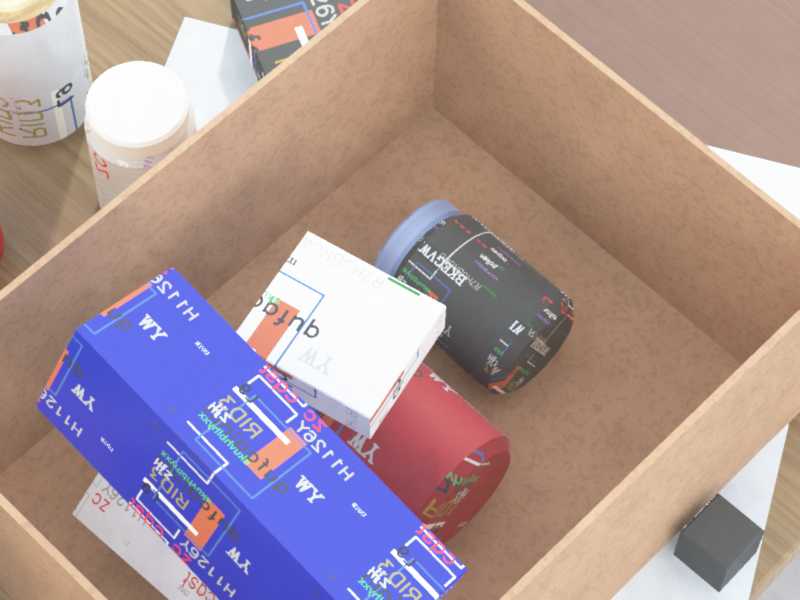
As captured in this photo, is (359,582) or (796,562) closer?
(359,582)

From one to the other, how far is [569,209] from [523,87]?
95mm

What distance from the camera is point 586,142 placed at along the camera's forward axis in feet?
4.342

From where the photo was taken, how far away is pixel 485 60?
1349 mm

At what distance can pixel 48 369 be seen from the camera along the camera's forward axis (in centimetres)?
127.9

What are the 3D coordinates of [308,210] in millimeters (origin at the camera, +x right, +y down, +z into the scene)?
(-55, -54, 1403)

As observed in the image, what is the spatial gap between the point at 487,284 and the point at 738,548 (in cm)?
20.1

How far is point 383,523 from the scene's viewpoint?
3.646ft

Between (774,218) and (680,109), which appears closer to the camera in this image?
(774,218)

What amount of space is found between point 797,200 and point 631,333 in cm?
14.2

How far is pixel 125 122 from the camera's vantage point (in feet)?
4.314

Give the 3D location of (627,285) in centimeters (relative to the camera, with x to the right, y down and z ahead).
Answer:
(13.5, -0.9, 138.4)

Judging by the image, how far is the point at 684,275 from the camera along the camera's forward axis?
1.341 meters

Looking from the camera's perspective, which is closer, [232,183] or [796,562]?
[232,183]

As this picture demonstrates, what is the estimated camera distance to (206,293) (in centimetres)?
137.1

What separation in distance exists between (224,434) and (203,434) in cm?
1.1

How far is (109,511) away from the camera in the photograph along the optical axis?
124.3 centimetres

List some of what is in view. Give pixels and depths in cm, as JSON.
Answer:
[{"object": "box", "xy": [342, 333], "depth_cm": 121.2}, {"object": "jar", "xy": [479, 295], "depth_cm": 130.2}]
